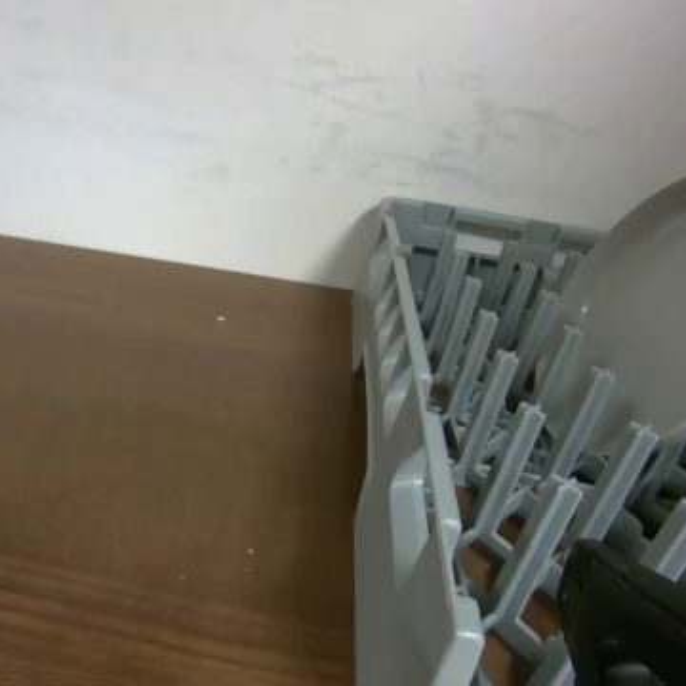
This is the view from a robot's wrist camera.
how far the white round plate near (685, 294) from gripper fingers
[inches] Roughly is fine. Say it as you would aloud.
fifteen inches
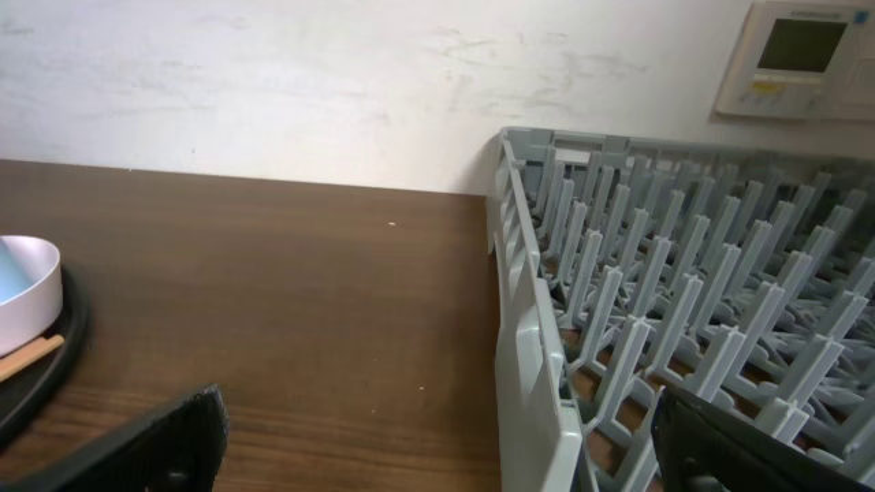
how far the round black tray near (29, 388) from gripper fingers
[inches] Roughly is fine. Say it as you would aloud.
thirteen inches
